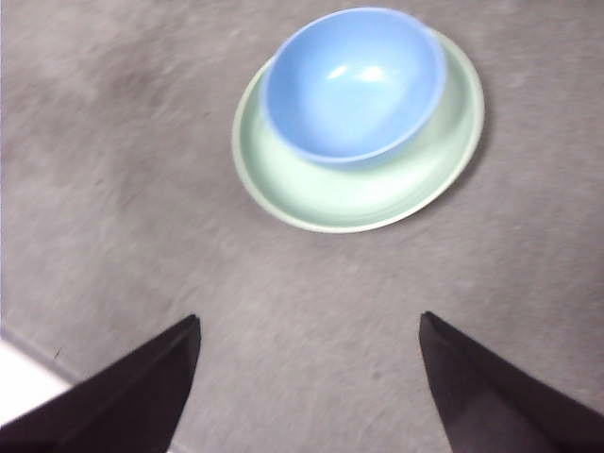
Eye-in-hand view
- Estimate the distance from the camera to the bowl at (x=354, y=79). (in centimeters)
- I'd estimate 39.0 cm.
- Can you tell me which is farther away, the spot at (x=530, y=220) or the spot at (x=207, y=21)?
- Farther: the spot at (x=207, y=21)
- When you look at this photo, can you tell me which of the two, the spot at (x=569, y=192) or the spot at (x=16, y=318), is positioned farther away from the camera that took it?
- Looks like the spot at (x=16, y=318).
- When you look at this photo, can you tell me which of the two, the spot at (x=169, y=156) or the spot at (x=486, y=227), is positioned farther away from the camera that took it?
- The spot at (x=169, y=156), it's more distant.
